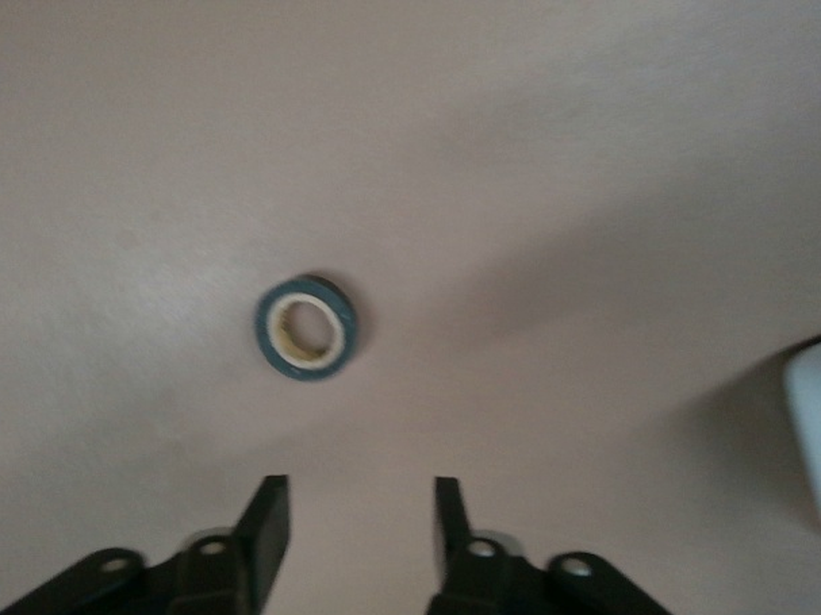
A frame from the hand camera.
Are the gripper fingertips closer than 60mm to the dark tape roll at pixel (x=302, y=364)?
Answer: Nope
